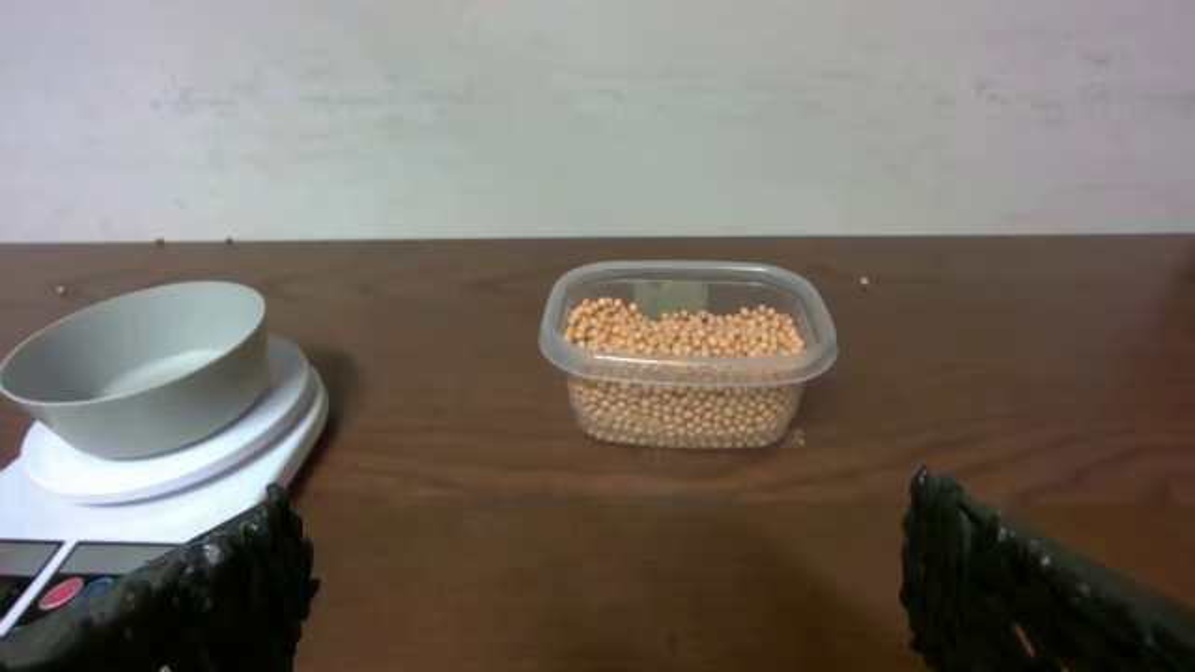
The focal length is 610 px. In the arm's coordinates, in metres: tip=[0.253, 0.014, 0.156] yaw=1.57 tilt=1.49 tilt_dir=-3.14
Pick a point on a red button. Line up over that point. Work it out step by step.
Red button: pixel (68, 585)
Where the gripper would land: below the image
Error right in the image ≈ -0.238 m
Error up in the image ≈ 0.110 m
Image right, in the arm's axes = (cos(yaw), sin(yaw)) = (cos(1.57), sin(1.57)) = (0.001, 1.000)
Image up, in the arm's axes = (-sin(yaw), cos(yaw)) = (-1.000, 0.001)
Move = error right × image right + error up × image up = -0.238 × (0.001, 1.000) + 0.110 × (-1.000, 0.001) = (-0.110, -0.238) m
Target = tip + move = (0.253, 0.014) + (-0.110, -0.238) = (0.143, -0.224) m
Distance to move = √((-0.110)² + (-0.238)²) = 0.262 m
Lined up before the move (within 0.02 m)? 0.262 ≥ 0.02, so no
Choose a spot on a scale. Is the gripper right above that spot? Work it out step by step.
Scale: pixel (98, 514)
Where the gripper would land: below the image
Error right in the image ≈ -0.249 m
Error up in the image ≈ 0.146 m
Image right, in the arm's axes = (cos(yaw), sin(yaw)) = (cos(1.57), sin(1.57)) = (0.001, 1.000)
Image up, in the arm's axes = (-sin(yaw), cos(yaw)) = (-1.000, 0.001)
Move = error right × image right + error up × image up = -0.249 × (0.001, 1.000) + 0.146 × (-1.000, 0.001) = (-0.146, -0.249) m
Target = tip + move = (0.253, 0.014) + (-0.146, -0.249) = (0.107, -0.235) m
Distance to move = √((-0.146)² + (-0.249)²) = 0.289 m
Lined up (within 0.02 m)? 0.289 ≥ 0.02, so no
